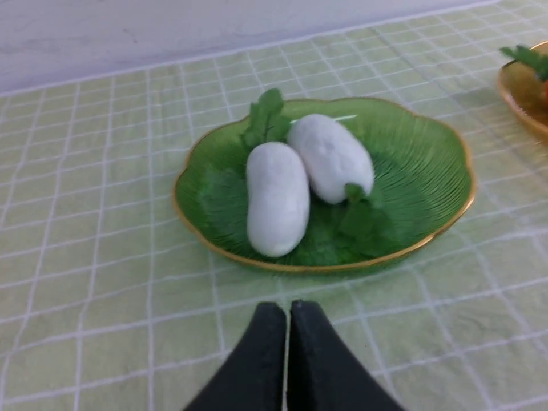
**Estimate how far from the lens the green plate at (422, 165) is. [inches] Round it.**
18 inches

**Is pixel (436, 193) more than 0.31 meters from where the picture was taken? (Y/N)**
Y

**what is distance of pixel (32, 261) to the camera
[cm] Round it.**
44 centimeters

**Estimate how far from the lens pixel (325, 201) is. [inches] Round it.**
17 inches

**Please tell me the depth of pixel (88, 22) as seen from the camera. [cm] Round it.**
71 centimeters

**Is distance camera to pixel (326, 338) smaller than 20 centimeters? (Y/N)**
Y

